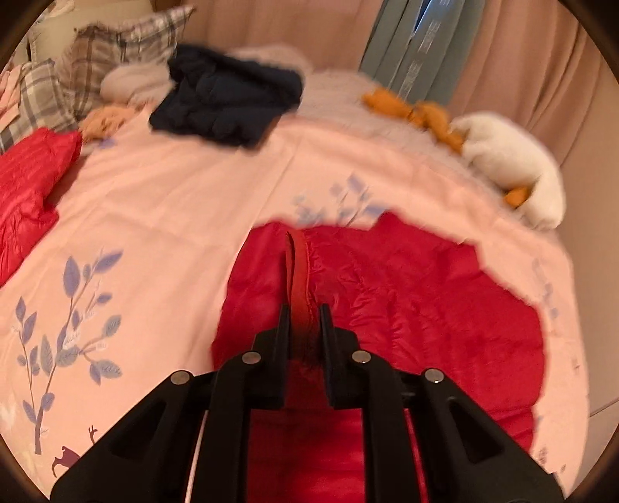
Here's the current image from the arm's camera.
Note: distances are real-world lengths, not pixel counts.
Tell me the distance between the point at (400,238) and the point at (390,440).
11.3 inches
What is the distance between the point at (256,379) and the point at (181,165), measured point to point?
14.9 inches
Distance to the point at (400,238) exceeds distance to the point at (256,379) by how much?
9.1 inches
